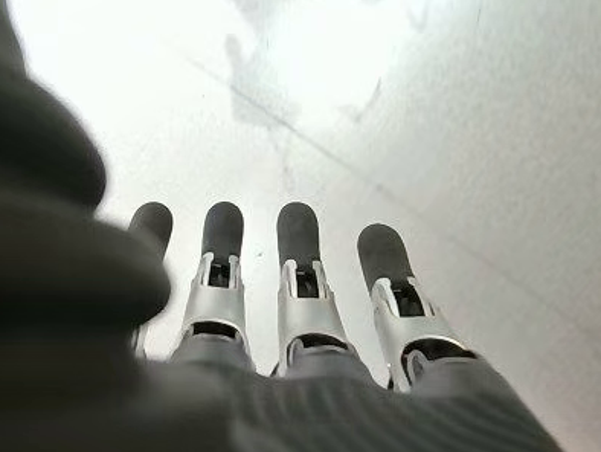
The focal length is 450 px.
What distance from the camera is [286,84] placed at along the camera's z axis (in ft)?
1.865

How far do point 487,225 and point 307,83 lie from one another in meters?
0.273

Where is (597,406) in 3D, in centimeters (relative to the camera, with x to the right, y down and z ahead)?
(36.4, 22.6, 65.3)

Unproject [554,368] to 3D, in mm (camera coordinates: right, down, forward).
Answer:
(318, 181, 658)

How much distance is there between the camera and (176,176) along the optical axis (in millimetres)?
615

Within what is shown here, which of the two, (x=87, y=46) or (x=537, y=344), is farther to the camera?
(x=537, y=344)

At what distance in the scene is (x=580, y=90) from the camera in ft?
1.719

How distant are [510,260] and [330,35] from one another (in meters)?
0.348

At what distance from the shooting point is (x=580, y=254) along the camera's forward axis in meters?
0.608

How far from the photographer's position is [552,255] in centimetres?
61.2

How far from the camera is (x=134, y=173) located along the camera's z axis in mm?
610

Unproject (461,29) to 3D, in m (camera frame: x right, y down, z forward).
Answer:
(0.165, -0.206, 0.507)

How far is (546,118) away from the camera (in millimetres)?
534

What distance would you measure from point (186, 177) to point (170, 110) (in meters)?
0.095

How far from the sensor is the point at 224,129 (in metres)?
0.592

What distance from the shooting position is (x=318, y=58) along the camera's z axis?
55.5cm

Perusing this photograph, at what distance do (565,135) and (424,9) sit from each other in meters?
0.201

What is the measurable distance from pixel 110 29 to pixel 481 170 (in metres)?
0.473

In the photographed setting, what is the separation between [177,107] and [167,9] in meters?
0.119
